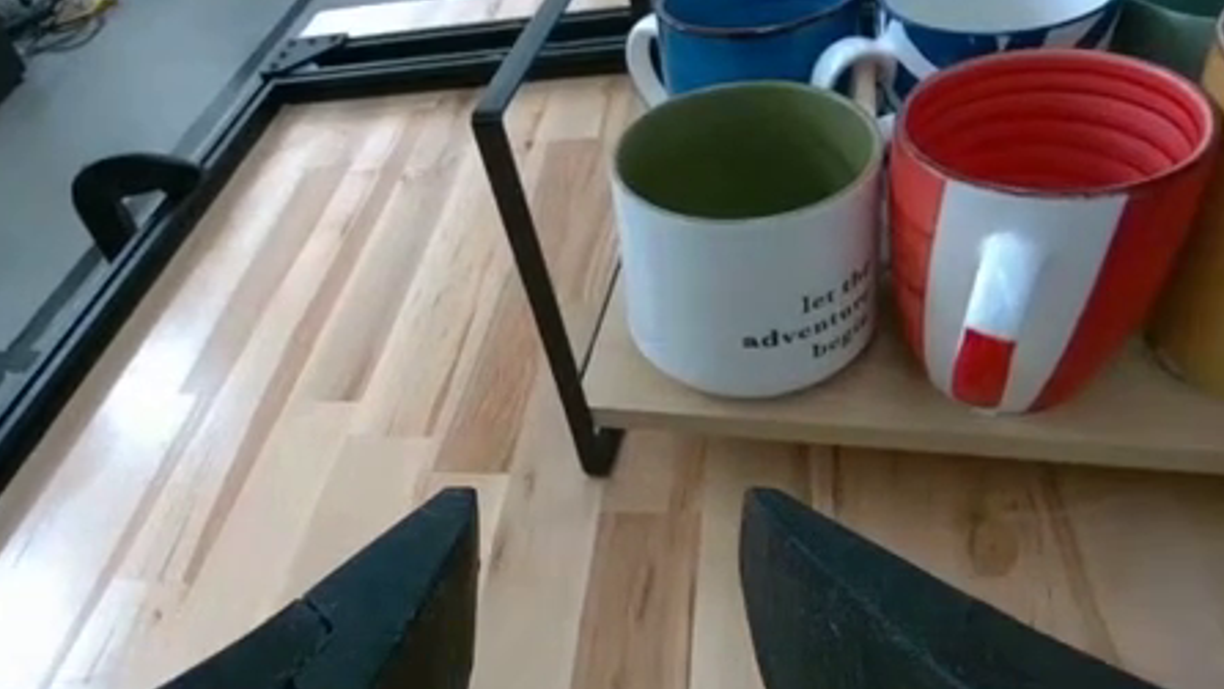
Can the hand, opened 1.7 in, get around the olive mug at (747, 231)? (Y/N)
N
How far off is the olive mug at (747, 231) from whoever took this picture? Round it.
roughly 0.29 m
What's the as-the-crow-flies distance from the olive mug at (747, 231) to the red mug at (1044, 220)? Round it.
roughly 0.09 m
